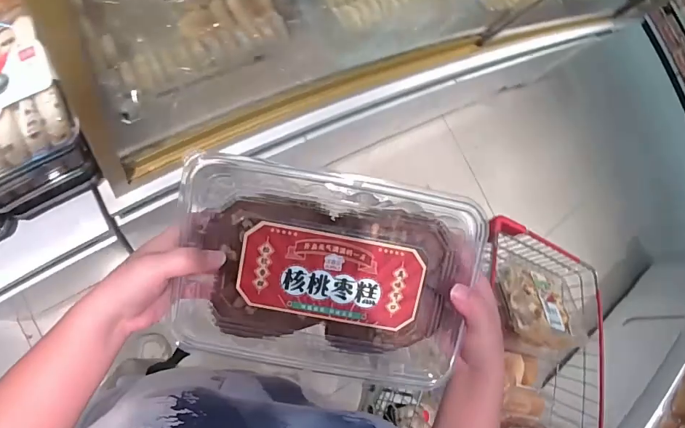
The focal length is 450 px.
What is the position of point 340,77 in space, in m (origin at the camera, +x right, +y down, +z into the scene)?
(0.001, -0.244, 0.771)

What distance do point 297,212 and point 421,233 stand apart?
0.098m

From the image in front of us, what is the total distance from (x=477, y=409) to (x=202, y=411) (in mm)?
248

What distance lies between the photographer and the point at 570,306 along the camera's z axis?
0.948 meters

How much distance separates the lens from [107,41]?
0.564 meters

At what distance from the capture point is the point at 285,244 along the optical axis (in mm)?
330

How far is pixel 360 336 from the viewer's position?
13.67 inches

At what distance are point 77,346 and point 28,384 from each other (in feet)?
0.190

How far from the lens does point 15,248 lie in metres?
0.556

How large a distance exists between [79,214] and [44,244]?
0.075 meters

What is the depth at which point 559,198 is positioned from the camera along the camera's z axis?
183.1 cm

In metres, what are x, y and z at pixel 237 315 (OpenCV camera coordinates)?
(-0.081, 0.079, 0.335)

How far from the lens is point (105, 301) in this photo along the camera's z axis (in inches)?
11.57

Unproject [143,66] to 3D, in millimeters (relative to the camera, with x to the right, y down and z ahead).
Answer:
(-279, -221, 577)

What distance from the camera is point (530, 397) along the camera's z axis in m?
0.861

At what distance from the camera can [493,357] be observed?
0.357 m
